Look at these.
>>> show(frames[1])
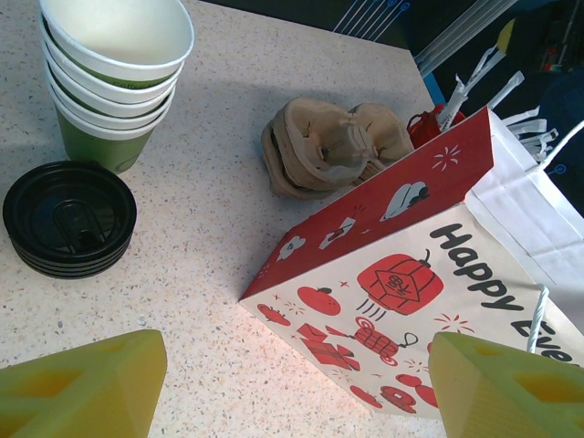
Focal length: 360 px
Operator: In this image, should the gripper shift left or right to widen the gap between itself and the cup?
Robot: Right
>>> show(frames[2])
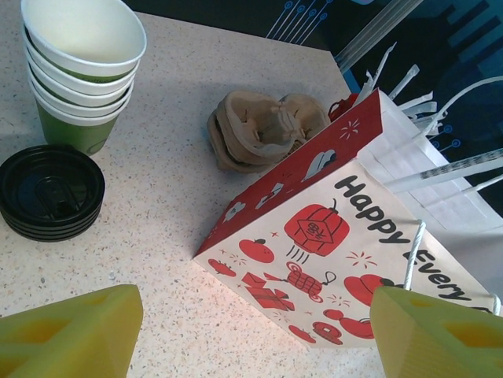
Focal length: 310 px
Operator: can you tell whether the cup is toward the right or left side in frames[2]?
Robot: Left
